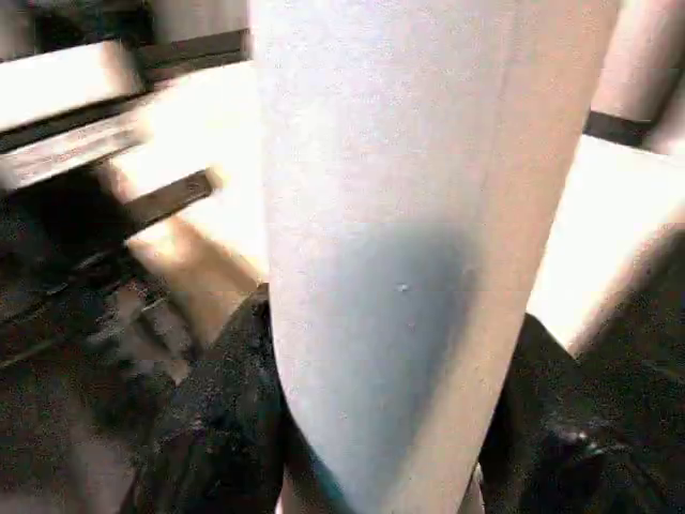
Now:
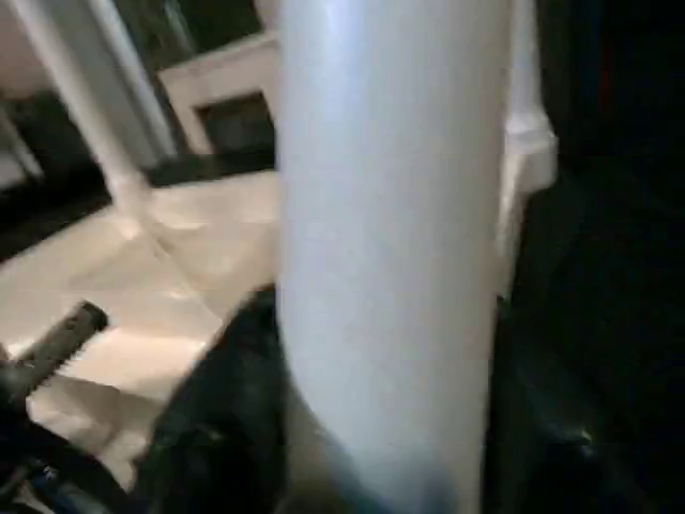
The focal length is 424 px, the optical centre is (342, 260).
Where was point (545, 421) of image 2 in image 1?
on the gripper
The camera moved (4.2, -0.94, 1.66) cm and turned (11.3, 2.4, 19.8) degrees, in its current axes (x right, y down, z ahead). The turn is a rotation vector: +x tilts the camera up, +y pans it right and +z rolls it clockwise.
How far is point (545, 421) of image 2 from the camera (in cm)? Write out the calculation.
Match in image 1: it moves with the camera, so can't triangulate
Estimated depth ~ 6.3 cm
